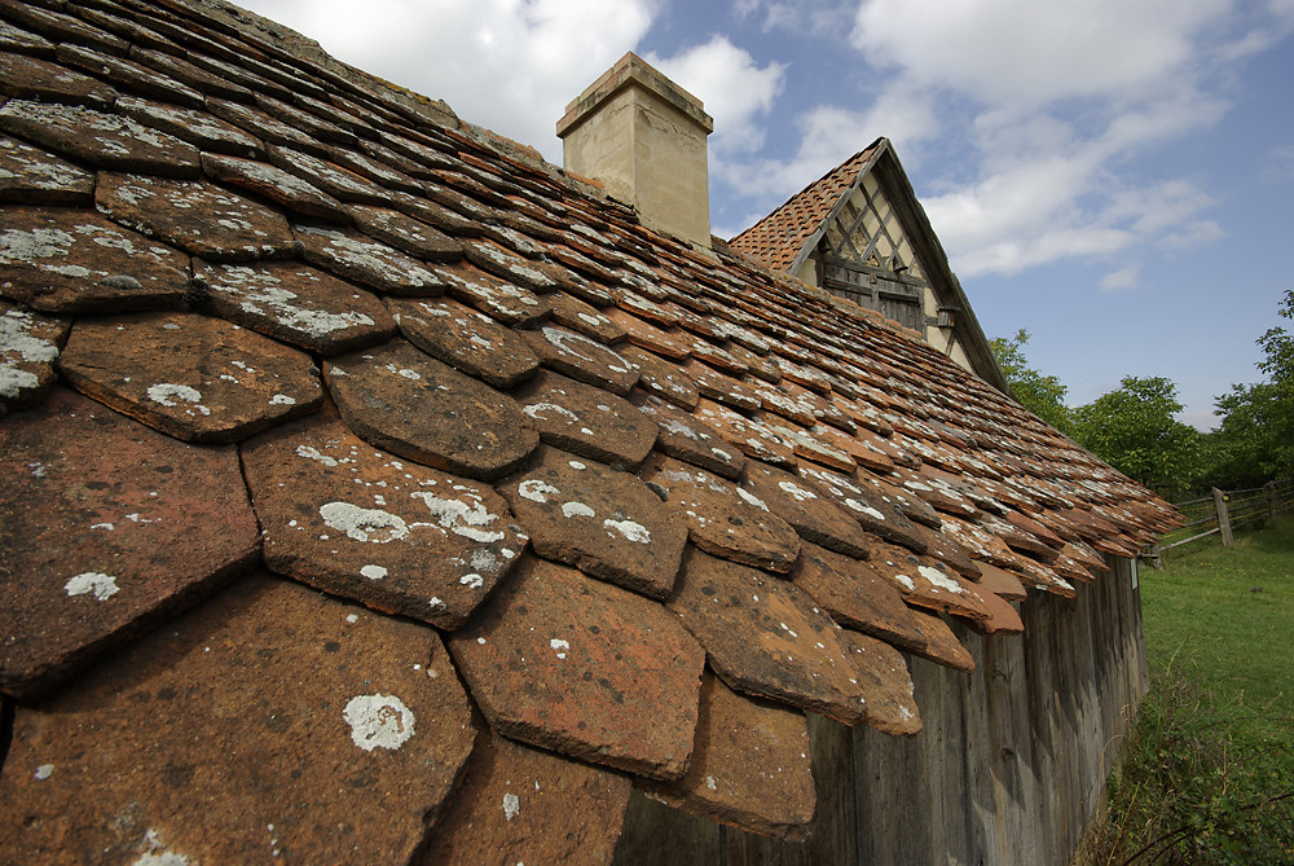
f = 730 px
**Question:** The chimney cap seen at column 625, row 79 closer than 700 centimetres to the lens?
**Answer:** Yes

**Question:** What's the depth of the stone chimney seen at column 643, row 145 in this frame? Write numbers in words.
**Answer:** Four hundred forty-seven centimetres

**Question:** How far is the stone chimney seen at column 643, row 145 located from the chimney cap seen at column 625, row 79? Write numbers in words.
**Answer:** Thirty-eight centimetres

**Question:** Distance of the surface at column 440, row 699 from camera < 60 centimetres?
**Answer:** No

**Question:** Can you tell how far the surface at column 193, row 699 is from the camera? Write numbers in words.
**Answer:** One hundred twenty-seven centimetres

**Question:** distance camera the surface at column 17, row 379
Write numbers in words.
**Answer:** One hundred forty centimetres

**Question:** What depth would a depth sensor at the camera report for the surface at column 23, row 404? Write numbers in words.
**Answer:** One hundred forty centimetres

